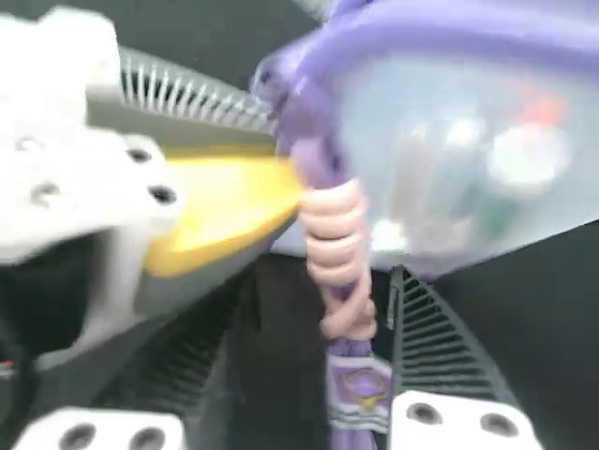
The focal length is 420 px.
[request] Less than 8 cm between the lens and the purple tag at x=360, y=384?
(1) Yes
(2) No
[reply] 2
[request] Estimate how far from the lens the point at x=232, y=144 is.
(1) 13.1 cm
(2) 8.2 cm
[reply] 1
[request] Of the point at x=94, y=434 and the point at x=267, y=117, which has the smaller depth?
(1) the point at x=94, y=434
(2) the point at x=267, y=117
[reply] 1
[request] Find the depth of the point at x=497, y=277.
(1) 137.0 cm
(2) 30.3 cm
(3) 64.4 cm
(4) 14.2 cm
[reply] 2
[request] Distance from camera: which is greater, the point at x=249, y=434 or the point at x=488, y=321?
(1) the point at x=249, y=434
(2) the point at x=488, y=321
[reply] 2
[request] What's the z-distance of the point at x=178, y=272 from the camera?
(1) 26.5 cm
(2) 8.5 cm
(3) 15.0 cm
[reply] 2
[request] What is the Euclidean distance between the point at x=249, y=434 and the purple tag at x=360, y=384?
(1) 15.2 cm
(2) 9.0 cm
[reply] 2
